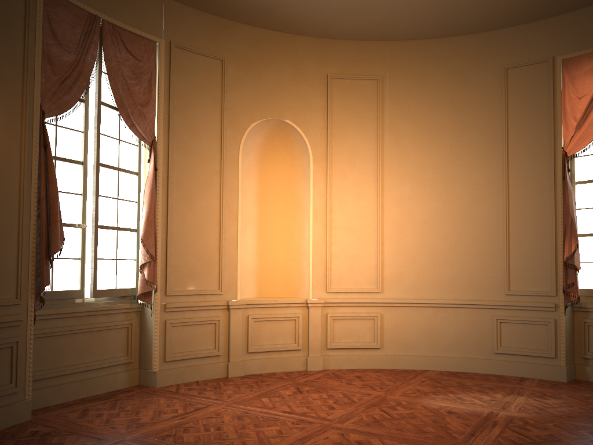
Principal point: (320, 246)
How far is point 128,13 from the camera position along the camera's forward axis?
209 inches

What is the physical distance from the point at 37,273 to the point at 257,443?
2.47 metres

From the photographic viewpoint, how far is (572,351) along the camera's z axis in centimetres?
600

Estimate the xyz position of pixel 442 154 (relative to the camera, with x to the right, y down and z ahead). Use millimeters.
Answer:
(1568, -1175, 6573)

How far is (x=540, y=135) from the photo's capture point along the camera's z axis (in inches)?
240

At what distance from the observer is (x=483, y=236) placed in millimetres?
6371

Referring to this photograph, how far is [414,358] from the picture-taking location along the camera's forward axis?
21.3ft

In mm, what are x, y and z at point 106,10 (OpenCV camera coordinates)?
(-2122, -2347, 5107)

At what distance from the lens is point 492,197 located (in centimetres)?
635

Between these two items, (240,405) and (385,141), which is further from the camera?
(385,141)

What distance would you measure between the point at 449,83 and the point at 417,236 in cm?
199

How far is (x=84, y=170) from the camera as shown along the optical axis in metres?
5.07

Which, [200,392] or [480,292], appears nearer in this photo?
[200,392]

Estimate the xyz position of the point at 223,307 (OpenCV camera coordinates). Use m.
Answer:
(-1.13, 0.72, 6.01)

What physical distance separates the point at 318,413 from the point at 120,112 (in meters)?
3.56

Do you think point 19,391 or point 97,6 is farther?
point 97,6

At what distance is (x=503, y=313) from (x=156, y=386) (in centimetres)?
410

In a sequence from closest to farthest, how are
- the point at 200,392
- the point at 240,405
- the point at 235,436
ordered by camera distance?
the point at 235,436 → the point at 240,405 → the point at 200,392

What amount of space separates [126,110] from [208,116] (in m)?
1.00

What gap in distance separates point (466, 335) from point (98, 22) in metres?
5.36

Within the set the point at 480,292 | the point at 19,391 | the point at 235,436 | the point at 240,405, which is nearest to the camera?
the point at 235,436

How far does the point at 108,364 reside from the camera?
526 centimetres

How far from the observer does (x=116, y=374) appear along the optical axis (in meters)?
5.34
